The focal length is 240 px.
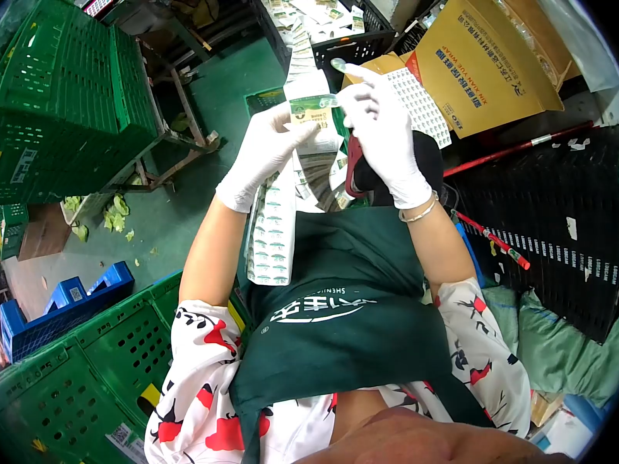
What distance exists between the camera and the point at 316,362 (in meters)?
0.205

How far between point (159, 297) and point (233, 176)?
0.338 metres

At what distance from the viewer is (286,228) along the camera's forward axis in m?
0.329

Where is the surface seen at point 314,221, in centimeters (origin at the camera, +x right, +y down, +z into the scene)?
(1.1, -2.2, 51.5)

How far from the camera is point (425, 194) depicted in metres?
0.265

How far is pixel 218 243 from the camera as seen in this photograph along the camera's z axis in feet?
0.978

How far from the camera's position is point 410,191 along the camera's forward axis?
0.261m

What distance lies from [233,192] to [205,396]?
23.4cm

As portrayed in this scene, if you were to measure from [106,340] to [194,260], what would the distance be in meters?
0.208

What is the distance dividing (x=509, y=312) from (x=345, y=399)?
3.671ft

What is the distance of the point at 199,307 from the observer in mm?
304

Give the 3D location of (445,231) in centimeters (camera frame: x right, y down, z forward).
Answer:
(18.3, 0.0, 28.4)

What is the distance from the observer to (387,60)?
2.092 ft

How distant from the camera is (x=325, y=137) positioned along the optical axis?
295 millimetres

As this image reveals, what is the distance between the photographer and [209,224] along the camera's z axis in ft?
0.965

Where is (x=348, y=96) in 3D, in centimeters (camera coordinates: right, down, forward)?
(4.7, -15.4, 23.9)
